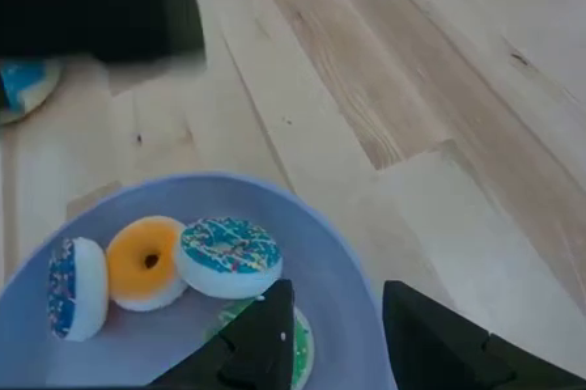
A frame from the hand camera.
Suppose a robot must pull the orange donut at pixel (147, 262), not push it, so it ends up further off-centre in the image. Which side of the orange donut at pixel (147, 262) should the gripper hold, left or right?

left

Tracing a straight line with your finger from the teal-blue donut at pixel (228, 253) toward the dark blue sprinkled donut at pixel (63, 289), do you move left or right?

left

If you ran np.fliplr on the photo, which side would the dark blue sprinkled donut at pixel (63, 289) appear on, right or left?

right

